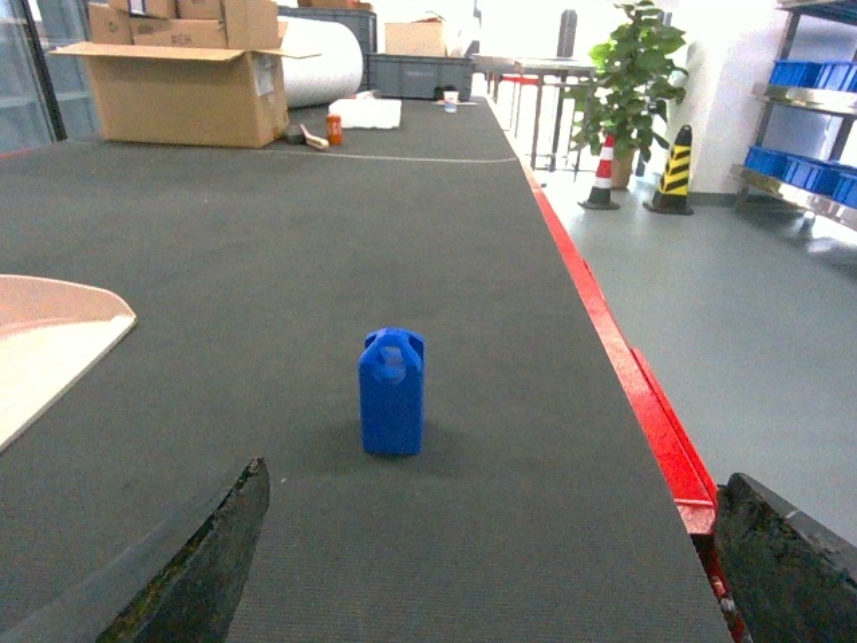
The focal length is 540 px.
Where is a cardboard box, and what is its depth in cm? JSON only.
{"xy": [153, 32], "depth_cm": 140.0}
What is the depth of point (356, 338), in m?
0.580
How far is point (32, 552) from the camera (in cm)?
32.8
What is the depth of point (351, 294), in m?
0.685
